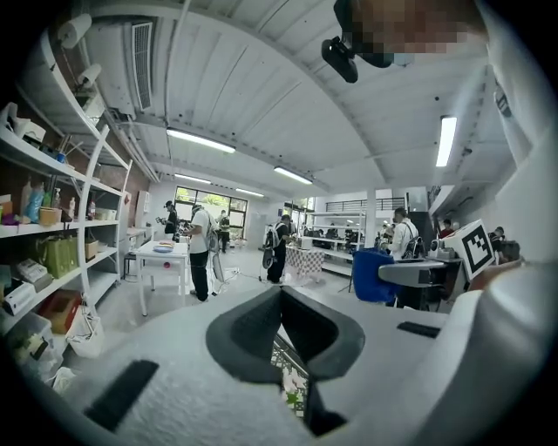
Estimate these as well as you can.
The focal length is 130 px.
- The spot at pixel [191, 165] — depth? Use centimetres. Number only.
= 362
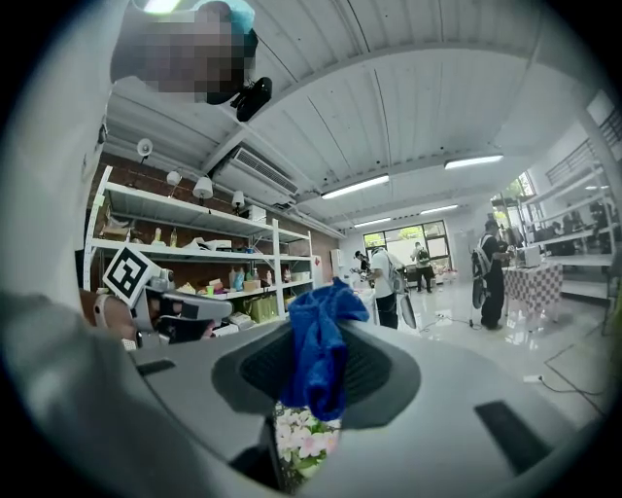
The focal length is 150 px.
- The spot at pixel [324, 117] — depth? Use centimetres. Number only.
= 146
